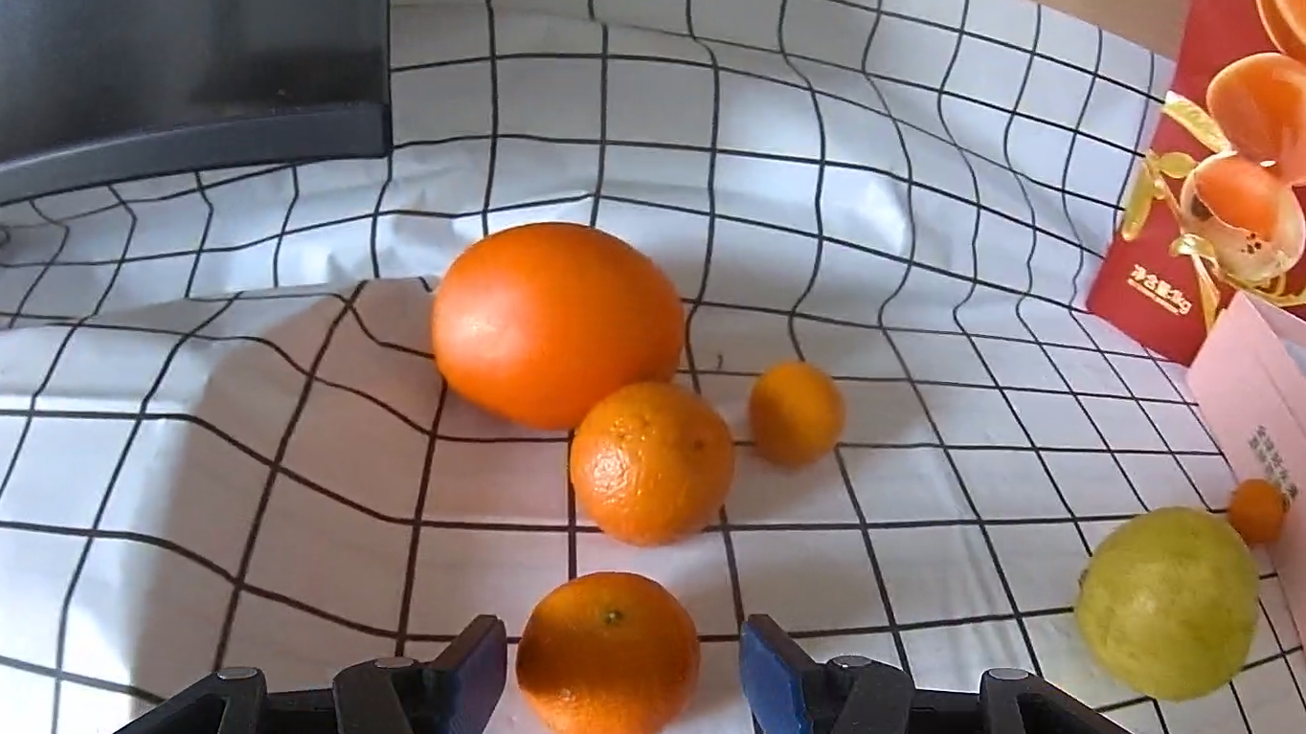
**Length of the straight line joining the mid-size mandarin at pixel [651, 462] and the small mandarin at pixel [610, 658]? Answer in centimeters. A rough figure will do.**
6 cm

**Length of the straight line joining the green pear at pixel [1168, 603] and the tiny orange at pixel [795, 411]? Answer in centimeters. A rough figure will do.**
13 cm

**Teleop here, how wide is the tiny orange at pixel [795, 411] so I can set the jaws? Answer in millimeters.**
33 mm

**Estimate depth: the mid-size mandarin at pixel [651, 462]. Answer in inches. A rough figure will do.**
7 in

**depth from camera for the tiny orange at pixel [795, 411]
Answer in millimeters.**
226 mm

